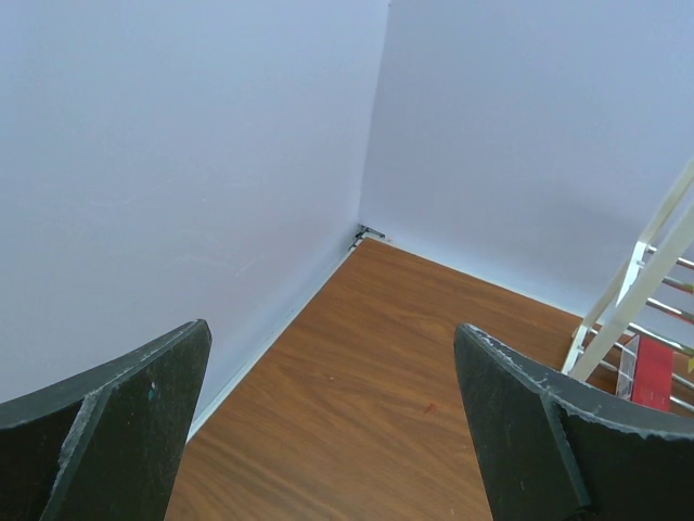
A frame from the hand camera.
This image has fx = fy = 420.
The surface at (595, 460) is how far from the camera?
about 6.4 centimetres
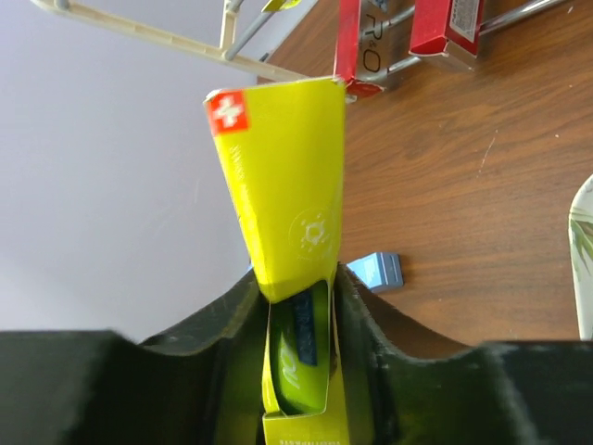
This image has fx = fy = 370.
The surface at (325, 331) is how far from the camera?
about 11.9 centimetres
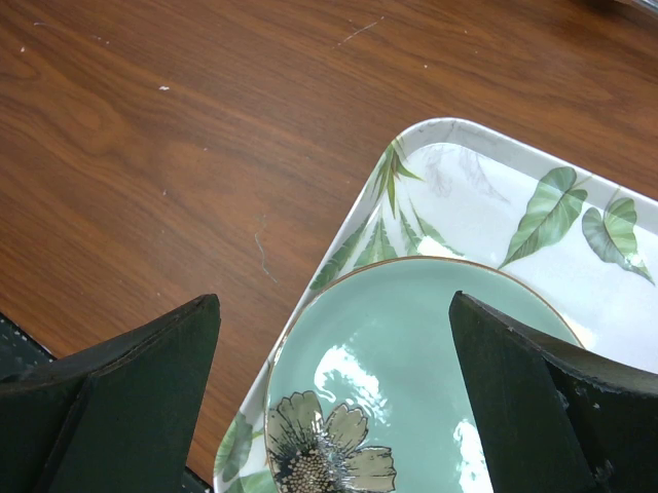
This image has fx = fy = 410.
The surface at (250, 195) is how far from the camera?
about 30.1 centimetres
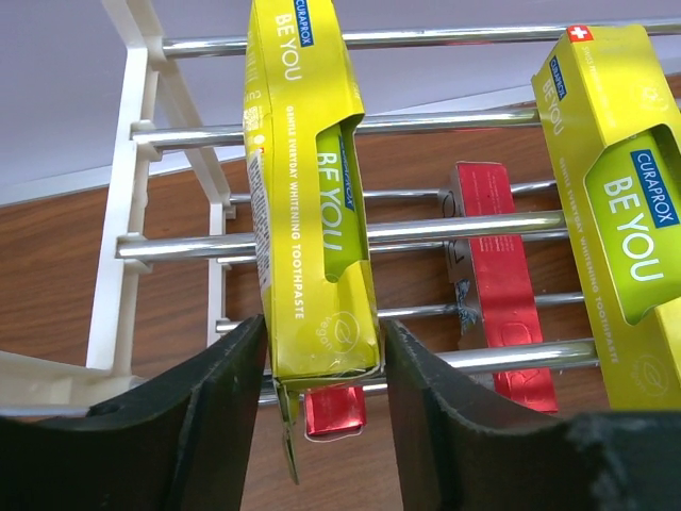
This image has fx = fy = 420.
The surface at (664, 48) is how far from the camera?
about 48.2 centimetres
